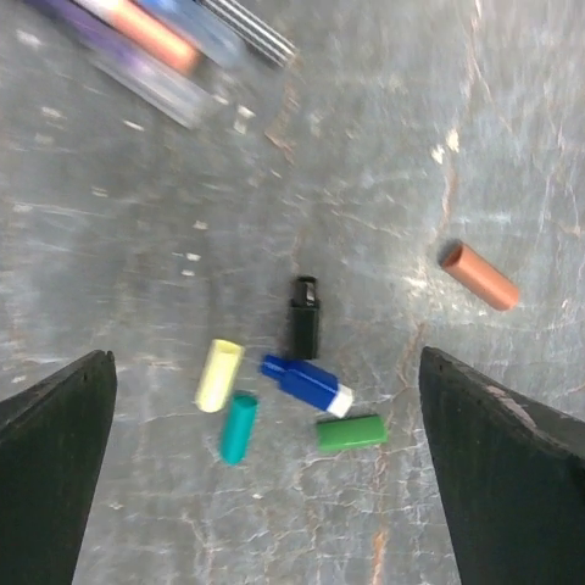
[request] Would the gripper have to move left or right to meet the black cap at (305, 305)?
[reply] Measured against the claw, the black cap at (305, 305) lies right.
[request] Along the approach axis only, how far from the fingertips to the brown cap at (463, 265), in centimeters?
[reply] The along-axis distance from the fingertips to the brown cap at (463, 265) works out to 6 cm.
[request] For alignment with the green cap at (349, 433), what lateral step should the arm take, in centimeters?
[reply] The side-to-side move that centers the gripper on the green cap at (349, 433) is 4 cm to the right.
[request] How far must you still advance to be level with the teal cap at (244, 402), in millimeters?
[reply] Looking down the gripper's axis, the fingertips are behind the teal cap at (244, 402) by 30 mm.
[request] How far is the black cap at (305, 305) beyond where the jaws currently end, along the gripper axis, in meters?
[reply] The approach-axis offset between the TCP and the black cap at (305, 305) is 0.05 m.
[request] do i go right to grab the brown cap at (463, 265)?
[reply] Yes
